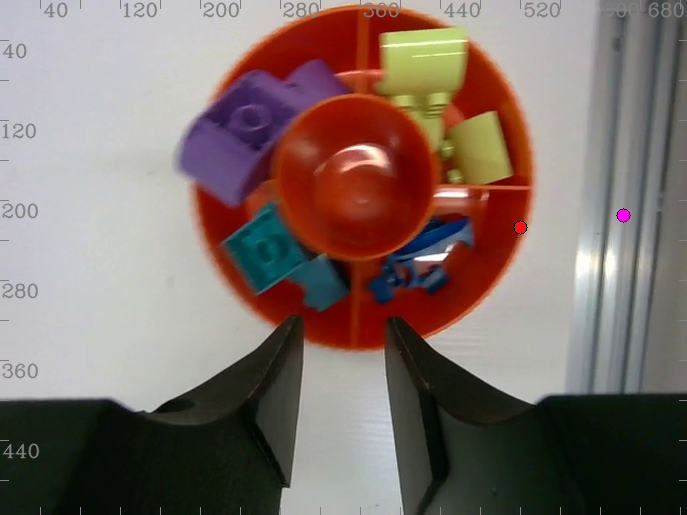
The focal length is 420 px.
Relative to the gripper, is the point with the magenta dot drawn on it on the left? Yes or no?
no
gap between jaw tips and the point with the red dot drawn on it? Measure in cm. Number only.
9.1
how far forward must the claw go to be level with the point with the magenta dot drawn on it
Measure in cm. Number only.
12.9
